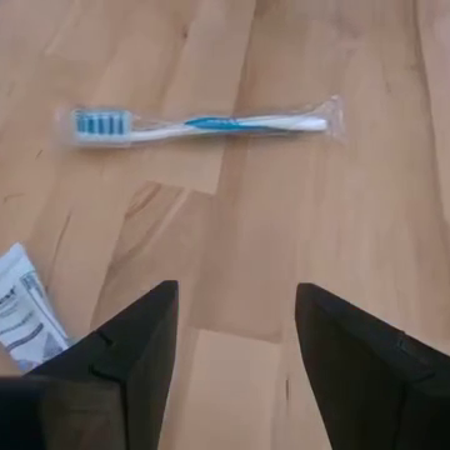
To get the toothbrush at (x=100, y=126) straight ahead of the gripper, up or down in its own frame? Up
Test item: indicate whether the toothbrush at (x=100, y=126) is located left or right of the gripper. Left
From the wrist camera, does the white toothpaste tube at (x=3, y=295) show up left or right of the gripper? Left
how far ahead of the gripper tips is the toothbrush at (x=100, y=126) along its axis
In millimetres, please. 144 millimetres
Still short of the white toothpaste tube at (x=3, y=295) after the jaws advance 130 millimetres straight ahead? No
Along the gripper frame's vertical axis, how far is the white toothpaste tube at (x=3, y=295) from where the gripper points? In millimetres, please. 36 millimetres down
